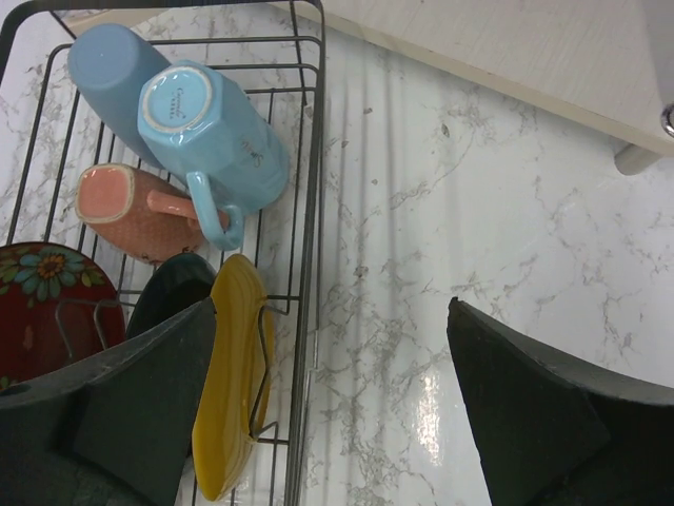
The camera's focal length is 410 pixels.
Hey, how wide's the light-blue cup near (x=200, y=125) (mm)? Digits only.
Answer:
71
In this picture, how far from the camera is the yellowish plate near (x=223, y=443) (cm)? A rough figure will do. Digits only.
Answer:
21
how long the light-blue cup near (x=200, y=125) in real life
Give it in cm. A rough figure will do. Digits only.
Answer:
12
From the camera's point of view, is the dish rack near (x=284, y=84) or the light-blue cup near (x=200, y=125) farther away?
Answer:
dish rack
